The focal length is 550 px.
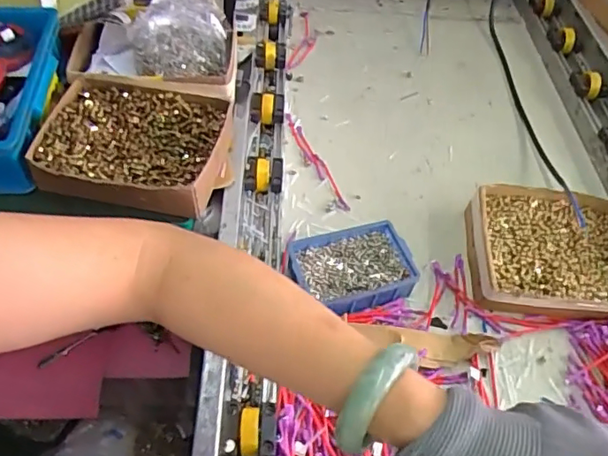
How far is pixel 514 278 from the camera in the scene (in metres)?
0.699

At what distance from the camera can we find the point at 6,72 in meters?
0.727

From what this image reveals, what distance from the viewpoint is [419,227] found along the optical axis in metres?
0.778

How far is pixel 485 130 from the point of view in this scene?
930 millimetres

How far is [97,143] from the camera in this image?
69.5cm

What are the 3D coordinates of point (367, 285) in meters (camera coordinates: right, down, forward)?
(0.078, 0.072, 0.678)

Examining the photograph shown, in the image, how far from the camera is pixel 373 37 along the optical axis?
1112mm

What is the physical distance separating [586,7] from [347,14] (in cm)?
46.4

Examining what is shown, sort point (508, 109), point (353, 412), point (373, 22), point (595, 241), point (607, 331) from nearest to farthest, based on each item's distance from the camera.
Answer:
1. point (353, 412)
2. point (607, 331)
3. point (595, 241)
4. point (508, 109)
5. point (373, 22)

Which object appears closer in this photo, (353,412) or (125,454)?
(353,412)

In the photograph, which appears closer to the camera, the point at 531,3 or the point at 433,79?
the point at 433,79

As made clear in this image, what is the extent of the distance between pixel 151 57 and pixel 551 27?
83.1 centimetres

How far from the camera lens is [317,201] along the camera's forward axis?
0.816 meters

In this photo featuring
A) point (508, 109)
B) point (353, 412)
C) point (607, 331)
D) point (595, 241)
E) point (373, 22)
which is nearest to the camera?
point (353, 412)

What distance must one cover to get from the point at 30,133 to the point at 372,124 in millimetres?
531

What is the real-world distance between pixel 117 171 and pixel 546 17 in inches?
37.63

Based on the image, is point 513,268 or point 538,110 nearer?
point 513,268

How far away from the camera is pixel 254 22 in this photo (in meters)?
0.975

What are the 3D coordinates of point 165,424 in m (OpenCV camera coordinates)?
(-0.295, 0.420, 1.164)

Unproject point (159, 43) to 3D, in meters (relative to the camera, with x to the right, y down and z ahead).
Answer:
(-0.205, -0.262, 0.776)

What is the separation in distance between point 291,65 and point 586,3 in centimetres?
57.9

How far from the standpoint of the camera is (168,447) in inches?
45.91

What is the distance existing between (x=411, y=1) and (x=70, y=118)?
82.5cm
